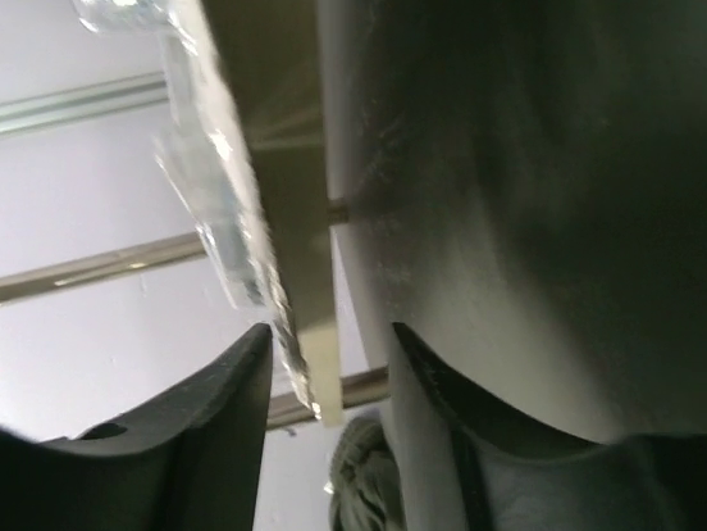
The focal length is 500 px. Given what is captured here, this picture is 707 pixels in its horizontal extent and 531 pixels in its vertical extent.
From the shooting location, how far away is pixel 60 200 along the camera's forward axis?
2.018 feet

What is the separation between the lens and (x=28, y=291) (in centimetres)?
41.2

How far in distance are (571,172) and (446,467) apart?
67 millimetres

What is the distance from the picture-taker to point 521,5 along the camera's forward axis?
107 mm

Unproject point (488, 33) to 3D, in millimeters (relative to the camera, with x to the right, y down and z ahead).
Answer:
(33, -57, 124)

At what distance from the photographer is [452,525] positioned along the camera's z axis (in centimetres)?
6.7

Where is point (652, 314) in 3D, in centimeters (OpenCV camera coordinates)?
(5.4, 0.9, 9.1)

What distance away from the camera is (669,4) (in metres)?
0.07

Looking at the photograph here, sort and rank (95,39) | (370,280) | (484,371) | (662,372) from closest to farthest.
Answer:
1. (662,372)
2. (484,371)
3. (370,280)
4. (95,39)

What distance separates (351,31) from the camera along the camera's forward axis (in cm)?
27.1

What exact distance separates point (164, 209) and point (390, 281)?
405mm

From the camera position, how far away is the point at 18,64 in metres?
0.51

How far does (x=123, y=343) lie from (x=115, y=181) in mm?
204

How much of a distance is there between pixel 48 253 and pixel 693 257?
688mm

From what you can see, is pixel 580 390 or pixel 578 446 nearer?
pixel 578 446

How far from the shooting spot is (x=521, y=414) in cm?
8.5

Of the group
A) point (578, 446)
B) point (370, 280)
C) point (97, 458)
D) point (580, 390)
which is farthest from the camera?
point (370, 280)

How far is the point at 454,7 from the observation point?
139 millimetres

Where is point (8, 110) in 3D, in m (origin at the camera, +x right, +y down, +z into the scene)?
(-0.413, -0.185, 0.585)

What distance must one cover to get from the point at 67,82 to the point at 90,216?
15.8 centimetres

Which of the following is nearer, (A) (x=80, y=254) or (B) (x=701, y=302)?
(B) (x=701, y=302)

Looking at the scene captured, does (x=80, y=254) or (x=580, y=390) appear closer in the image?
(x=580, y=390)

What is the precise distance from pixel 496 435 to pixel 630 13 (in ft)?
0.22
